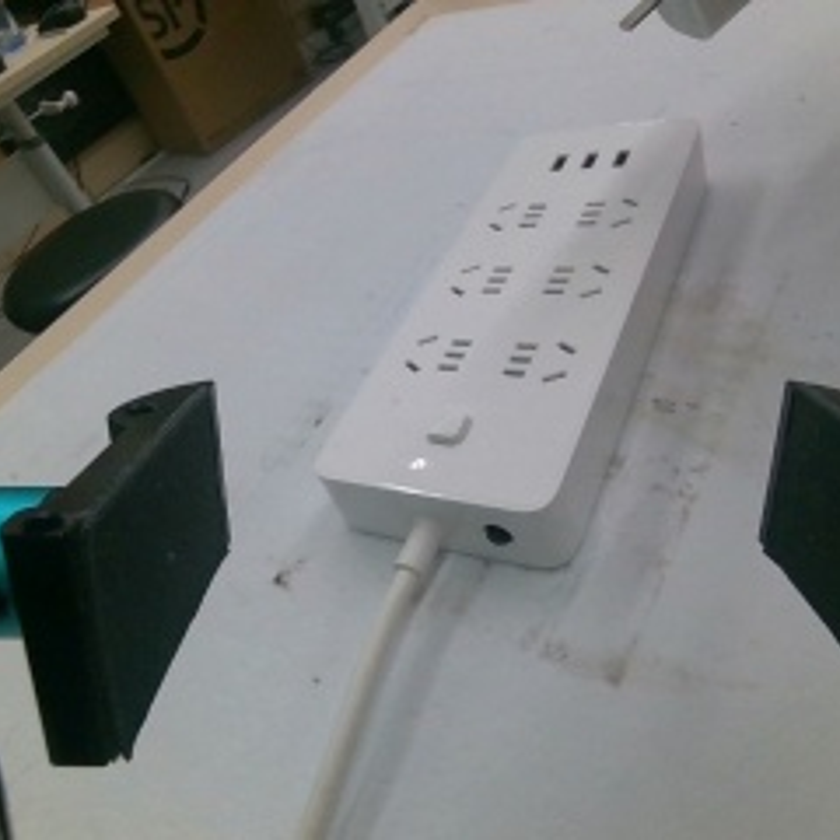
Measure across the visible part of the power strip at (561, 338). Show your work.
True size ≈ 9.1 cm
Edge pixels: (424, 291), (643, 367)
Size in pixels = √((643 - 424)² + (367 - 291)²) = 232 px
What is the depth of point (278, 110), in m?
3.067
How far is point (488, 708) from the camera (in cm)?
20.2
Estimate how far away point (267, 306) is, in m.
0.402
